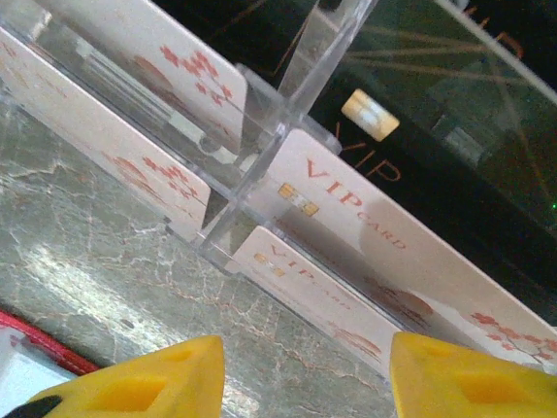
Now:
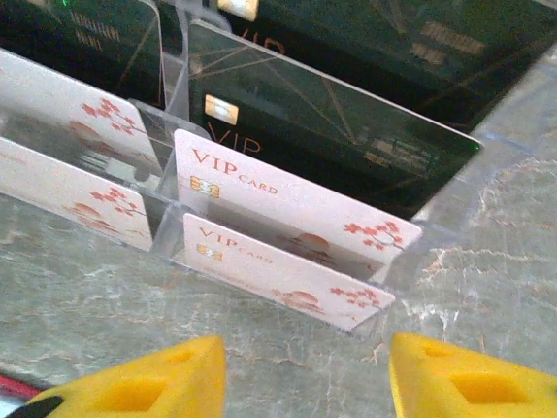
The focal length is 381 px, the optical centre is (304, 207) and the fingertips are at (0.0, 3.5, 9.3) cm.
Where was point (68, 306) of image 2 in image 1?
[110, 263]
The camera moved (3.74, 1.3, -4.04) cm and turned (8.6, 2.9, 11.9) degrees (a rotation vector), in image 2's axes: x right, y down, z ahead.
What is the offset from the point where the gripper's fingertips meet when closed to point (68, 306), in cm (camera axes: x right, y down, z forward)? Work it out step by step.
Same point in image 1: (110, 263)
Lens distortion: small
Corrected for the turn = (110, 263) rotated by (-8.6, -2.9, -11.9) degrees = (99, 370)
Shift in y = 370 - 306 = 64 px
Pixels from centre = 370 - 207 = 163 px
Depth = (focal length * move down - pixels from centre * move ahead) / shift = (381 * 1.3 - 163 * (-4.04)) / 64 = (495.3 - (-658.52)) / 64 = 1153.82 / 64 = 18.0 cm
Right of the camera: about -11.3 cm
Down from the camera: about 4.7 cm
From the fingertips = (right, down, depth) - fingertips = (-11.3, 4.7, 18.0) - (0.0, 3.5, 9.3) = (-11.3, 1.2, 8.7) cm
If I closed now, would that point be between the fingertips? no
